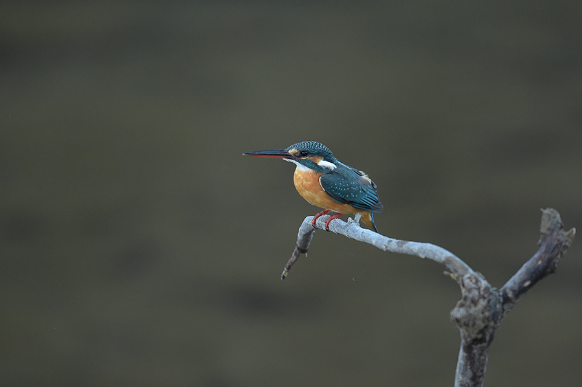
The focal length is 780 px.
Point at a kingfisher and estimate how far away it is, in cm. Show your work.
Location: (329, 182)
Edges: (246, 152), (379, 212)
Size in pixels = √((379 - 246)² + (212 - 152)²) = 146 px
Physical size ≈ 12.5 cm
Depth = focal length × physical size / size in pixels = 780 × 12.5 / 146 = 66.8 cm
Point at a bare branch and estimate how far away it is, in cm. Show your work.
Location: (378, 243)
Edges: (299, 231), (473, 272)
Size in pixels = √((473 - 299)² + (272 - 231)²) = 179 px
Physical size ≈ 13.0 cm
Depth = focal length × physical size / size in pixels = 780 × 13.0 / 179 = 56.6 cm
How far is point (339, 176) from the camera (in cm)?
67.1
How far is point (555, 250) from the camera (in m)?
0.508
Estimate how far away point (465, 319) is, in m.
0.501
